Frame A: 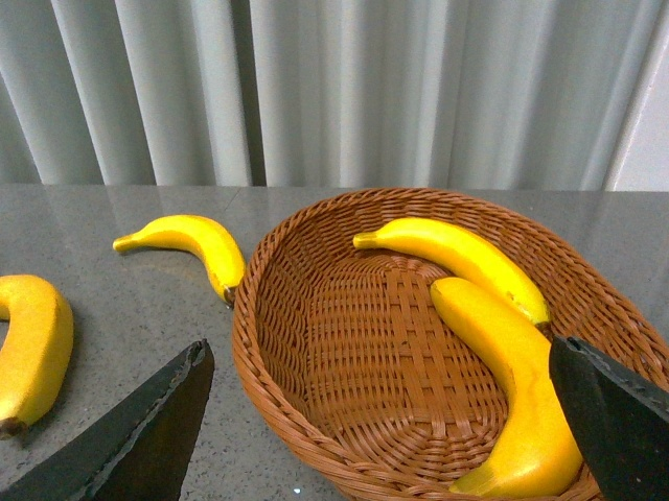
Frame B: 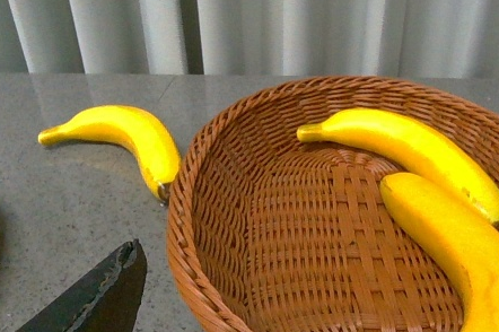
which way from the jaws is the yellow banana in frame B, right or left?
right
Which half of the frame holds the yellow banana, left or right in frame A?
right
